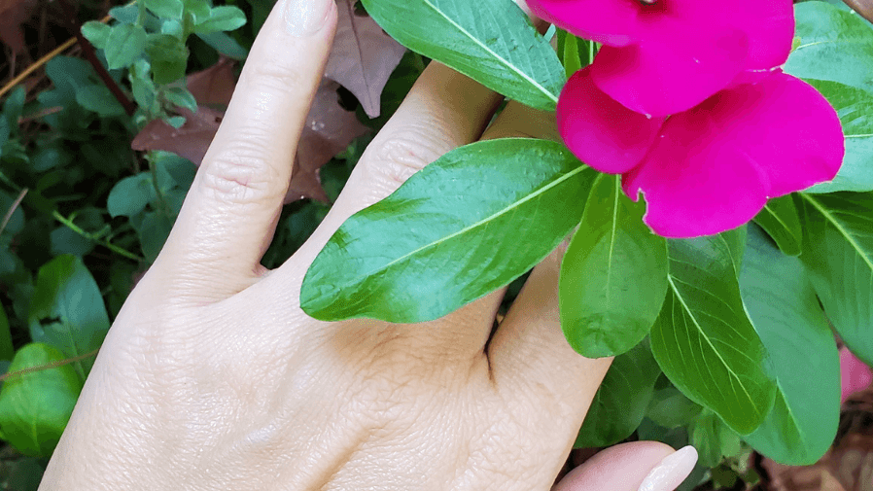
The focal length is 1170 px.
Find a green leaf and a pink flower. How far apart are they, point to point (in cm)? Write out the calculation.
Green leaf: pixel (450, 232), depth: about 16.9 cm
Pink flower: pixel (706, 148), depth: about 16.0 cm
Gap across the image: about 3.6 cm
Depth gap = 16.9 - 16.0 = 0.9 cm
Total distance = sqrt(gap across the image^2 + depth gap^2) = sqrt(3.6^2 + 0.9^2) = 3.7 cm
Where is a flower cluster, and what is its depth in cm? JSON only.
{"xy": [679, 58], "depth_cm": 15.6}
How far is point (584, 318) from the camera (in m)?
0.171
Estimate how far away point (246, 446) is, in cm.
21.9
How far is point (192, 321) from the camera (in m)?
0.223
